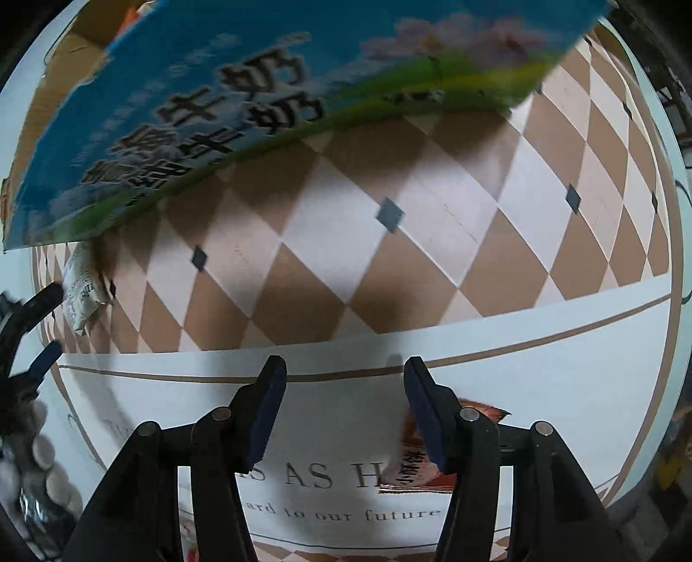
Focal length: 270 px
[request] what is distance of pixel x=444, y=288 to the camera
A rough figure will do.
[reply] 107 millimeters
[request] Which one is closer up, pixel x=411, y=295 or pixel x=459, y=450?
[reply] pixel x=459, y=450
[request] What's the distance to pixel x=360, y=337 from the camera position? A rough figure will do.
[reply] 116 millimeters
[request] Check if pixel x=297, y=397 is closer to camera than pixel x=495, y=197. Write 1 for yes and 0 for no.
[reply] 0
[request] Give me the range from the camera to pixel x=555, y=207. A rough figure will do.
[reply] 91 millimeters
[request] Any idea how far pixel x=495, y=197 is from pixel x=459, y=450? A rough figure will do.
[reply] 98 millimeters
